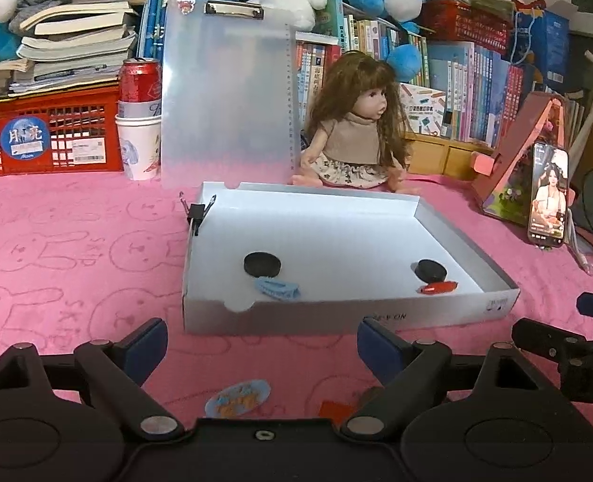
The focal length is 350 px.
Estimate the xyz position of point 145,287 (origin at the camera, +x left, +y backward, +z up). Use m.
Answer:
(0.128, -0.281, -0.040)

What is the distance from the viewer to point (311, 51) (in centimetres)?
57.5

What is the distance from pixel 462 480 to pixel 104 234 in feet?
1.270

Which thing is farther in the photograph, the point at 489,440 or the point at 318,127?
the point at 318,127

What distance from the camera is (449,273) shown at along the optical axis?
0.371 meters

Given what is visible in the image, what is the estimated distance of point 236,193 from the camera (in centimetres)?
43.4

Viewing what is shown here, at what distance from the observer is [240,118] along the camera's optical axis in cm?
53.2

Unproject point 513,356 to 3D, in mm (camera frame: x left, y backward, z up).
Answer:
(-62, -83, -32)

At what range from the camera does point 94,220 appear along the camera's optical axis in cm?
36.9

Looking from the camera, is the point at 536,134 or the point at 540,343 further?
the point at 536,134

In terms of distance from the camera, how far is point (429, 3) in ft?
2.175

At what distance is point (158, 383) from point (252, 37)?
0.540 m

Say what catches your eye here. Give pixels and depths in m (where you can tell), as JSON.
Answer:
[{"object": "blue clip", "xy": [277, 288], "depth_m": 0.288}, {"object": "clear clipboard", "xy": [227, 96]}, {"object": "doll", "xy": [354, 139], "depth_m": 0.571}, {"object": "red clip", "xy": [437, 288]}, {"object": "white shallow box", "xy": [446, 309], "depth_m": 0.276}, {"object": "binder clip", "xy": [196, 214], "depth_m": 0.337}]

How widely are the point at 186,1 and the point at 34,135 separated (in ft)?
1.139

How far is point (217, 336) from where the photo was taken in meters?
0.246

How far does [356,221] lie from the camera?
0.451m

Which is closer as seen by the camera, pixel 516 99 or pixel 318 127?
pixel 318 127

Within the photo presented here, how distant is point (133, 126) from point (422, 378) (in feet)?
1.654
